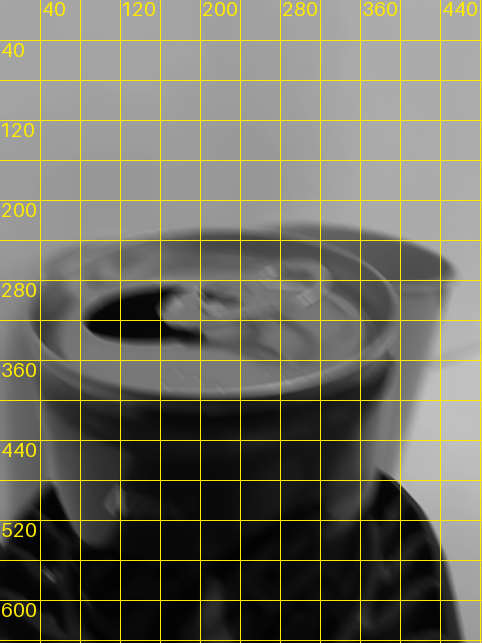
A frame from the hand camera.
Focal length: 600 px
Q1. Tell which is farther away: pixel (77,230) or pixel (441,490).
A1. Given pixel (77,230) and pixel (441,490), the farther one from the lens is pixel (441,490).

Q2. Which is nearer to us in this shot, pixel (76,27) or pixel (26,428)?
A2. Of pixel (76,27) and pixel (26,428), nearest the camera position is pixel (76,27).

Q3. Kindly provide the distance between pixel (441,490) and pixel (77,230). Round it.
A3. The straight-line distance between pixel (441,490) and pixel (77,230) is 16 inches.

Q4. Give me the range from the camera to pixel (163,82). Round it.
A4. The distance between the lens and pixel (163,82) is 16 inches.

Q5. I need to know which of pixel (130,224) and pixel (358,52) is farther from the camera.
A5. Ranking pixel (130,224) and pixel (358,52) by depth, the farther comes out as pixel (358,52).

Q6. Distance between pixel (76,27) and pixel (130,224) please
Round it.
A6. A straight line from pixel (76,27) to pixel (130,224) would be 5 inches long.

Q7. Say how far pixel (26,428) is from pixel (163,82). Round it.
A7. Straight-line distance, pixel (26,428) to pixel (163,82): 11 inches.

